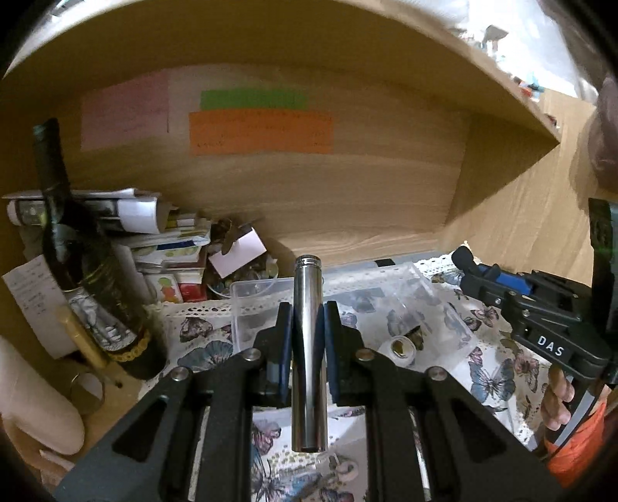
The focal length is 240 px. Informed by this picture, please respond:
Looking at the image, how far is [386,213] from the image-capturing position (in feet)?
1.417

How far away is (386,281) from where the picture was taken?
400 mm

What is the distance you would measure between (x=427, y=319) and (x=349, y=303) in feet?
0.425

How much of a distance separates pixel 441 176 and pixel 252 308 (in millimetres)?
436

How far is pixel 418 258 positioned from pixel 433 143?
0.233 m

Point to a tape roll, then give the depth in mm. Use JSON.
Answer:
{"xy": [400, 348], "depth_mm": 249}

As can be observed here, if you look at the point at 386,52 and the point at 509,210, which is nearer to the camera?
the point at 386,52

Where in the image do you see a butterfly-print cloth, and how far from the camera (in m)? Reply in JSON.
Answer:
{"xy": [491, 371], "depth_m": 0.238}

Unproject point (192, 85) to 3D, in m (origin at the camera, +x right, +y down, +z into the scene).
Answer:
(-0.148, -0.208, 0.220)

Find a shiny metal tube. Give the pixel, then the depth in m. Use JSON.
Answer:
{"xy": [308, 348], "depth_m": 0.104}

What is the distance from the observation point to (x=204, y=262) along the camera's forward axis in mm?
262

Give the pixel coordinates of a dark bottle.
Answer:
(73, 255)

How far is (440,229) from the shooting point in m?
0.507

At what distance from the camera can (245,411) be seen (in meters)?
0.054

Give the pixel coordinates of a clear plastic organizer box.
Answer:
(251, 294)

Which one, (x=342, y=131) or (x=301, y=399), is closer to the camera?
(x=301, y=399)

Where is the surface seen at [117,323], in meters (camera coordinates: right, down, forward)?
(-0.179, 0.068, 0.160)

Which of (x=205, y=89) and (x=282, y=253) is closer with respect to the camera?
(x=205, y=89)

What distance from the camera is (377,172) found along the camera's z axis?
1.237 feet

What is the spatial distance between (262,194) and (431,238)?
15.88 inches

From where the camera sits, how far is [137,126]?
22.0 cm

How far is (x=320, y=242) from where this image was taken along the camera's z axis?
42.0cm
